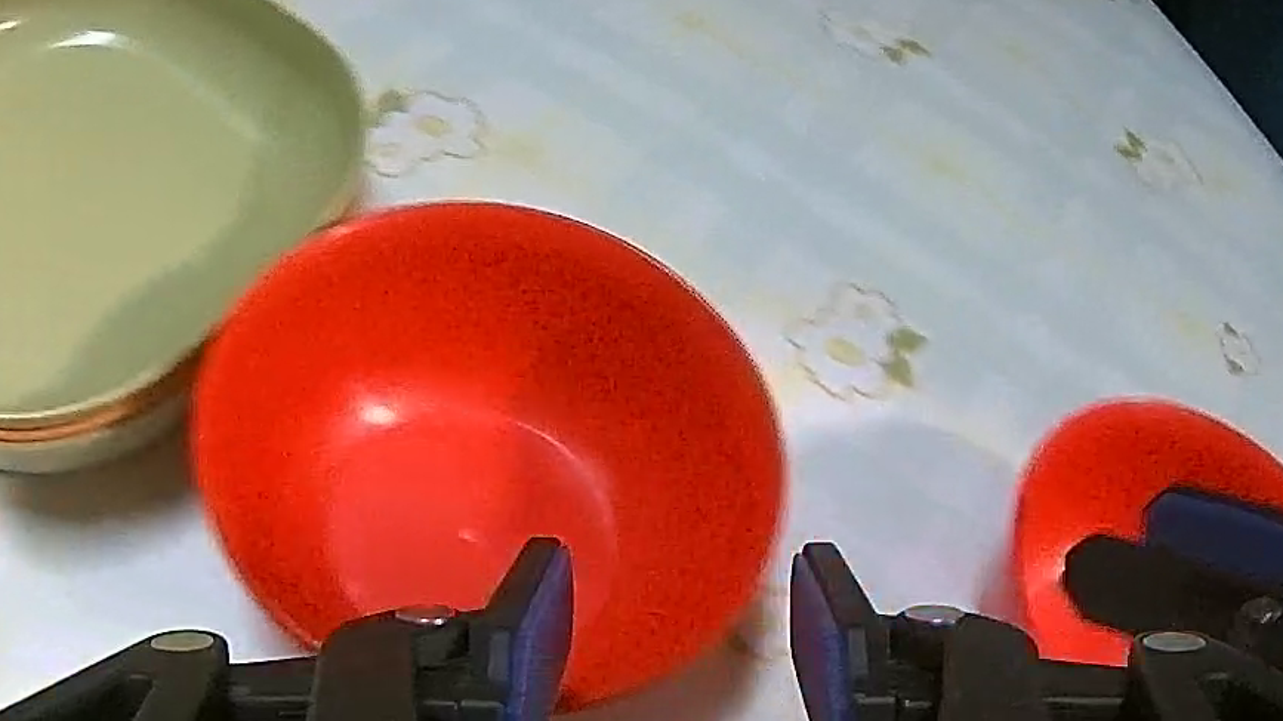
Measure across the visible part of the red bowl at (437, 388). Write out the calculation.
Physical size ≈ 11.9 cm
Opposite edges: (200, 373), (779, 511)
Size in pixels = √((779 − 200)² + (511 − 373)²) = 595 px
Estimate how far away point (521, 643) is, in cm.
10.7
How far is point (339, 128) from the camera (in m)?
0.277
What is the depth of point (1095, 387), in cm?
34.7
